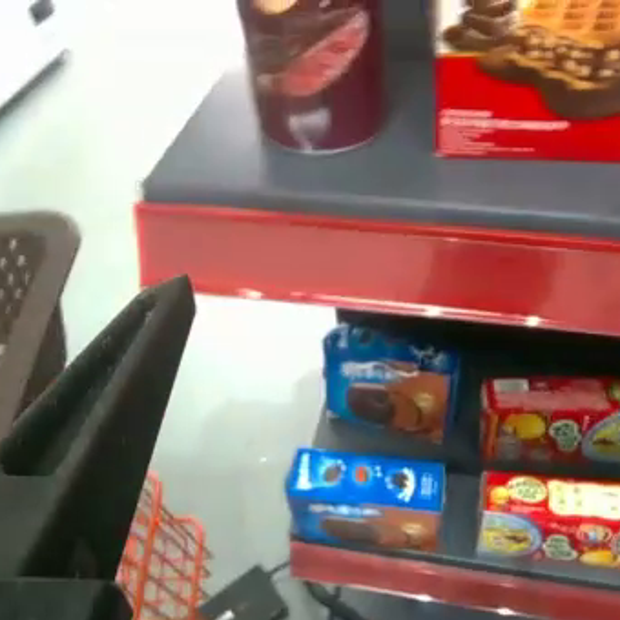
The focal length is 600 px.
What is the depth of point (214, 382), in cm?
133.8
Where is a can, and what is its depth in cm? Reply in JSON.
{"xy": [310, 37], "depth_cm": 24.2}
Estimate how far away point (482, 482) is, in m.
0.52
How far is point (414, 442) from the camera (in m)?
0.64
